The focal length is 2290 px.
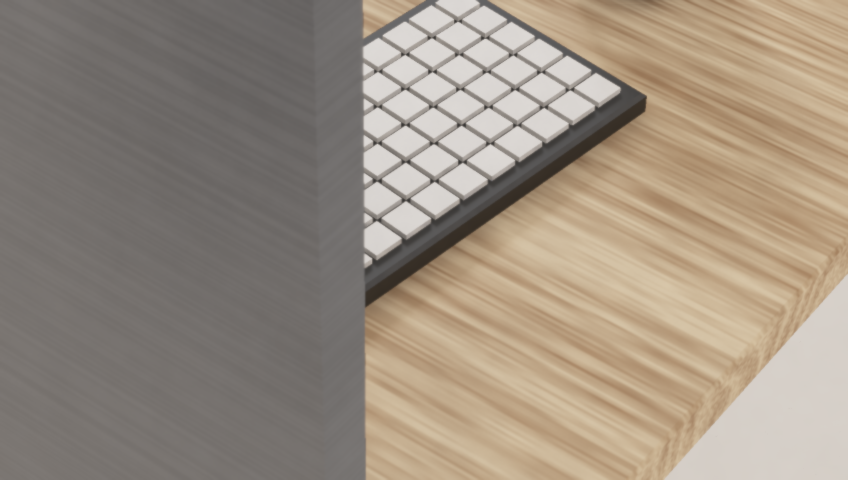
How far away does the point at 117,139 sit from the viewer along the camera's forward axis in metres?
0.660

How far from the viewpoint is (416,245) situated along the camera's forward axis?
1.045 m

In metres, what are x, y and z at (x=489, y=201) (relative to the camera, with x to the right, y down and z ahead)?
(0.031, -0.018, 1.068)

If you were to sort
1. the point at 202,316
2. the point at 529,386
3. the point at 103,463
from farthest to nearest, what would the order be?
the point at 529,386, the point at 103,463, the point at 202,316

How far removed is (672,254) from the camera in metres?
1.063

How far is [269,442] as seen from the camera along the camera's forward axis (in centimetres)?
70.3

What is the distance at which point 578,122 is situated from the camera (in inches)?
43.65

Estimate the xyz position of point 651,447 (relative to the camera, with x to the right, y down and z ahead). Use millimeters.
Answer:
(97, 88, 977)

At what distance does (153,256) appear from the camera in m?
0.684

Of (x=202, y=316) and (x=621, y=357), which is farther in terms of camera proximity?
(x=621, y=357)

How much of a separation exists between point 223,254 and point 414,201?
0.407 metres

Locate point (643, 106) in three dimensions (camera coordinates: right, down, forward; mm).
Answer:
(108, -66, 1130)

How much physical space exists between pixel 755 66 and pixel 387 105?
195 mm

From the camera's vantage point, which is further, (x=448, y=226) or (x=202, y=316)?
(x=448, y=226)

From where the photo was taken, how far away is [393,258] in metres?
1.038

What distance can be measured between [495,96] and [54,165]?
0.454 metres

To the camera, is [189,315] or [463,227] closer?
[189,315]

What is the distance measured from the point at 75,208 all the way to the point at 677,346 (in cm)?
39.5

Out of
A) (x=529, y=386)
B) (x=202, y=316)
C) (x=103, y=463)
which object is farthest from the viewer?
(x=529, y=386)

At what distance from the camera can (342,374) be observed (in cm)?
67.4

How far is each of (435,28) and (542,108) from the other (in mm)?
78

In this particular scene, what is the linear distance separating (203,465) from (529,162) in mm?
386

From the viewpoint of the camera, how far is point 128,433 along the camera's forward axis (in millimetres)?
756
